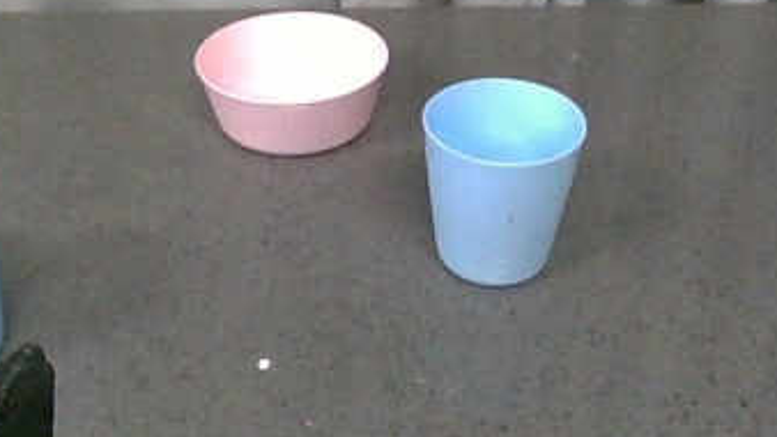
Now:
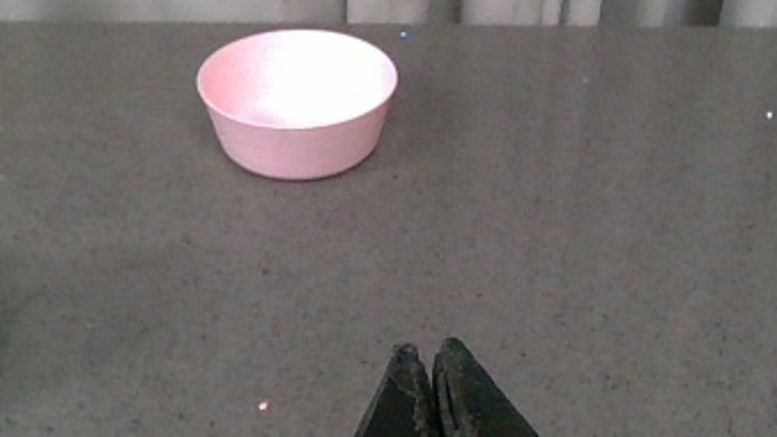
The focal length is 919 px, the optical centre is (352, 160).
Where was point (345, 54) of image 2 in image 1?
[338, 35]
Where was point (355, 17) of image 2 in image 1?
[347, 0]
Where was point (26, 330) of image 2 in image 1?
[34, 299]
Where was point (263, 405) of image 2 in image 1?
[263, 365]
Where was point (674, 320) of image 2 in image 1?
[658, 279]
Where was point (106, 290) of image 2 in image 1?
[111, 262]
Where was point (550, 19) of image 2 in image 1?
[538, 0]
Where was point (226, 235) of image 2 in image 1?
[225, 209]
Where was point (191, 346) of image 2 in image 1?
[194, 311]
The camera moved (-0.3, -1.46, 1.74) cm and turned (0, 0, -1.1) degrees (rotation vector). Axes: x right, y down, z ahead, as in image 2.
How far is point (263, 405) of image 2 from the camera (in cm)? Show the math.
Same point in image 1: (263, 365)
Lens distortion: small
Corrected for the turn = (263, 365) rotated by (0, 0, 1.1) degrees = (259, 363)
Parallax in y = 363 - 405 = -42 px
Pixels from centre = 363 - 160 = 203 px
Depth = (focal length × move down - pixels from centre × move ahead) / parallax = (919 × (-1.46) - 203 × 1.74) / (-42) = (-1341.74 - 353.22) / (-42) = -1694.96 / (-42) = 40.4 cm
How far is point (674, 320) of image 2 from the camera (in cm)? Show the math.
Same point in image 1: (658, 279)
Lens distortion: small
Corrected for the turn = (658, 279) rotated by (0, 0, 1.1) degrees = (656, 285)
Parallax in y = 285 - 320 = -35 px
Pixels from centre = 285 - 160 = 125 px
Depth = (focal length × move down - pixels from centre × move ahead) / parallax = (919 × (-1.46) - 125 × 1.74) / (-35) = (-1341.74 - 217.5) / (-35) = -1559.24 / (-35) = 44.5 cm
